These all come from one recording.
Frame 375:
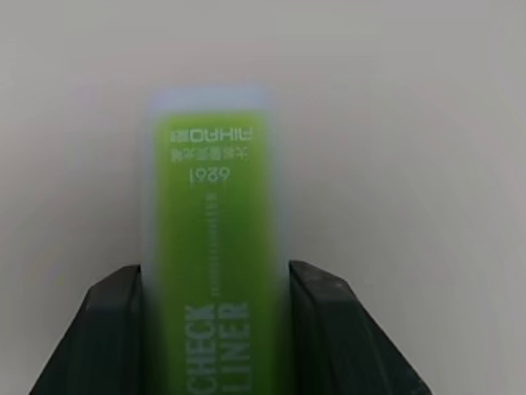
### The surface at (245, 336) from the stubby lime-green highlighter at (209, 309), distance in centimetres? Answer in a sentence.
The straight-line distance between the surface at (245, 336) and the stubby lime-green highlighter at (209, 309) is 0.7 centimeters.

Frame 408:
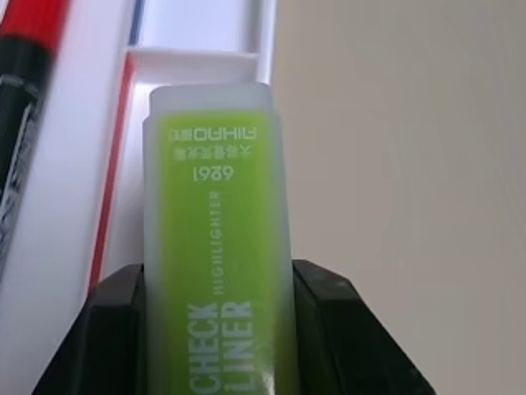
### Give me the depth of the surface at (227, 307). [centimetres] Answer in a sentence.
From where the picture was taken, the surface at (227, 307) is about 10.6 centimeters away.

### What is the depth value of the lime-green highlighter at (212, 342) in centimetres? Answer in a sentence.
Seen from the camera, the lime-green highlighter at (212, 342) lies at a depth of 10.3 centimeters.

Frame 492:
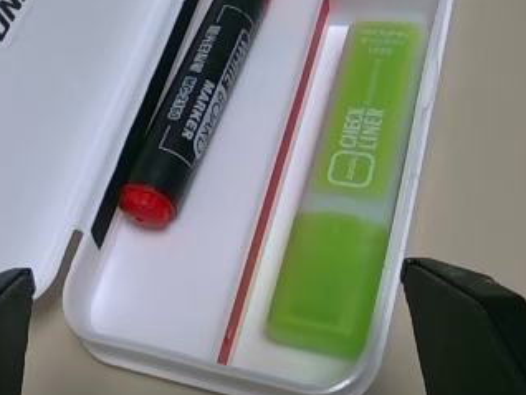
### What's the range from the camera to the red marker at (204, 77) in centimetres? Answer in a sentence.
The depth of the red marker at (204, 77) is 21.0 centimeters.

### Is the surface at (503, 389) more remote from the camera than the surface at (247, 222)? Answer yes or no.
No.

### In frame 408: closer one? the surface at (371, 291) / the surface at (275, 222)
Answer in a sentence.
Between the surface at (275, 222) and the surface at (371, 291), the nearer to the camera turns out to be the surface at (275, 222).

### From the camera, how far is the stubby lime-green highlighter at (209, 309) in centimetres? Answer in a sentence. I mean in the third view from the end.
Measured from the camera, the stubby lime-green highlighter at (209, 309) is 10.2 centimeters away.

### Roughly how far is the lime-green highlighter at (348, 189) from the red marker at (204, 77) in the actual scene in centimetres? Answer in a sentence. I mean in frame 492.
The 3D distance between the lime-green highlighter at (348, 189) and the red marker at (204, 77) comes to 6.0 centimeters.

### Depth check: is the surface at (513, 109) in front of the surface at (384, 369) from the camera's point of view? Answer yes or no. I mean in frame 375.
No.

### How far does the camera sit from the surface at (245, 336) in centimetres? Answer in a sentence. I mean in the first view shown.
From where the picture was taken, the surface at (245, 336) is about 10.2 centimeters away.

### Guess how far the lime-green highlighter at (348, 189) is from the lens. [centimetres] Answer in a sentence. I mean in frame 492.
The lime-green highlighter at (348, 189) sits 18.8 centimeters from the camera.

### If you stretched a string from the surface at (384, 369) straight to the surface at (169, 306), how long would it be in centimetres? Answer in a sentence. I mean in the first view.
The Euclidean distance from the surface at (384, 369) to the surface at (169, 306) measures 3.4 centimeters.

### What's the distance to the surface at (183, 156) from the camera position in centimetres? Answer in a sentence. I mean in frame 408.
Along the camera's viewing axis, the surface at (183, 156) is 11.4 centimeters out.

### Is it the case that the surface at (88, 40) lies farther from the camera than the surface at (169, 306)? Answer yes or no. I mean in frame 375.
Yes.

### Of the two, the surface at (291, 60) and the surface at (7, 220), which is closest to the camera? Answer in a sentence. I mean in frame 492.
Looking at the surface at (291, 60) and the surface at (7, 220), what sits nearer the lens is the surface at (7, 220).

